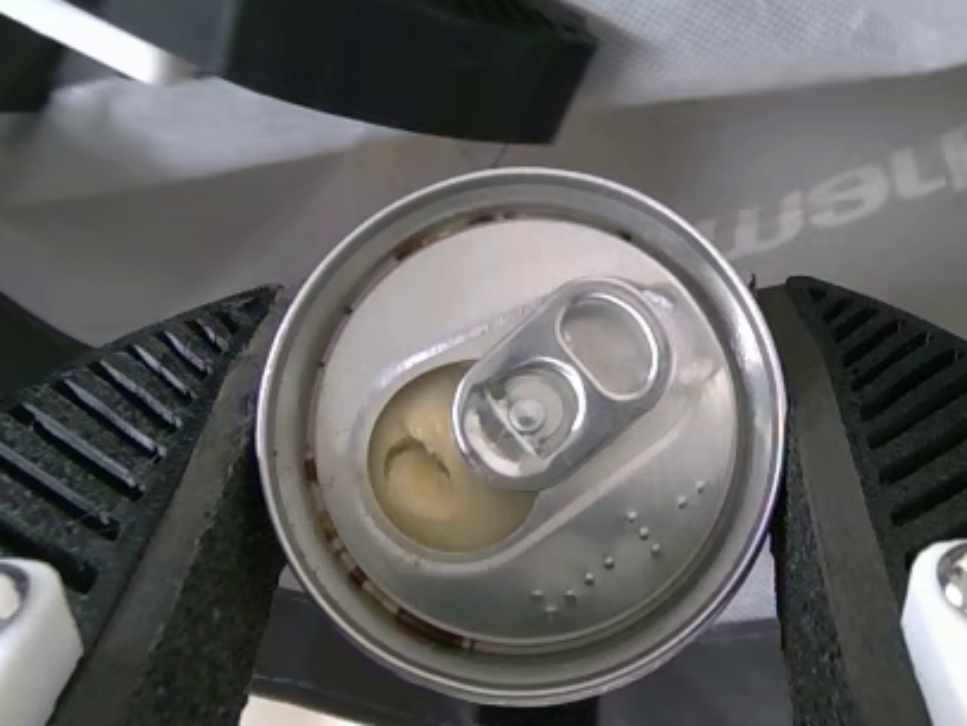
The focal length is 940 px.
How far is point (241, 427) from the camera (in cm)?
9.1
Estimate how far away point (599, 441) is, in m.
0.10
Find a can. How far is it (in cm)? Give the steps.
Pixel: (525, 408)
Endpoints: (335, 623), (710, 247)
Size in pixels = √((710 - 335)² + (623 - 247)²) = 531 px
True size ≈ 5.3 cm
Depth = focal length × true size / size in pixels = 940 × 5.3 / 531 = 9.4 cm
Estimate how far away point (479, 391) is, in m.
0.10
